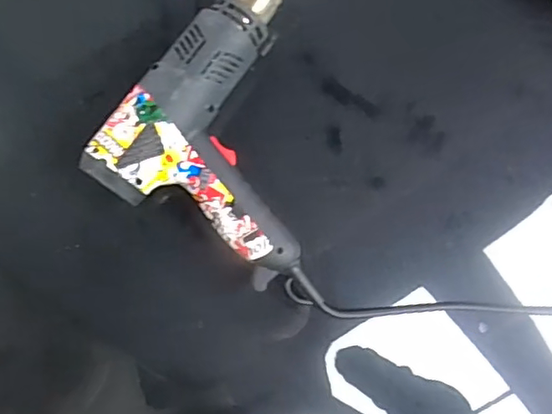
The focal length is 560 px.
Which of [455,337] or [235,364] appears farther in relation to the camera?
[455,337]

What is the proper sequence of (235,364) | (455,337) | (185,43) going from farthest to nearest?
1. (455,337)
2. (235,364)
3. (185,43)

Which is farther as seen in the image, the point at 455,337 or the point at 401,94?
the point at 455,337

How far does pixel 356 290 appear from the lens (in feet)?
1.592

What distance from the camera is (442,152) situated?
0.501 m

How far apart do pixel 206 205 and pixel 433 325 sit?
1.131 m

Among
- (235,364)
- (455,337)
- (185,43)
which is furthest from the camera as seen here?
(455,337)

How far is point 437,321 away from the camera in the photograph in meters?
1.442

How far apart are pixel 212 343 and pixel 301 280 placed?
10.0 cm

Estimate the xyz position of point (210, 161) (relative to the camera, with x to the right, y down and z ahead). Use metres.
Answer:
(-0.053, -0.036, 0.456)

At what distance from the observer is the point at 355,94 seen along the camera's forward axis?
1.649 ft

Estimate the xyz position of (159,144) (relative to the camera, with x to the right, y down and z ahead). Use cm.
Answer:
(-9.1, -4.9, 44.0)

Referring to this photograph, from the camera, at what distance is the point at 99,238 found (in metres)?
0.487

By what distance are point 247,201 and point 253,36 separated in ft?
0.450

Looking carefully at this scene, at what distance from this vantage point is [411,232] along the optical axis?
0.499 meters

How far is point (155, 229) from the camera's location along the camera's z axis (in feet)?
1.625

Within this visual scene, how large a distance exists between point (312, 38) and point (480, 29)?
0.155 m

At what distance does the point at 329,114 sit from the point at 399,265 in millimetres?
148

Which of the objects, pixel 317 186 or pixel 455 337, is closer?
pixel 317 186

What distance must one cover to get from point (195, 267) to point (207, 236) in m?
0.029

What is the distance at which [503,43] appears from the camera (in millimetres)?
511

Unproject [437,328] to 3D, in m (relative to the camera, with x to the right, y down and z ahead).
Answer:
(0.412, 0.310, 1.443)

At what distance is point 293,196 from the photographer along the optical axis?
0.489 m
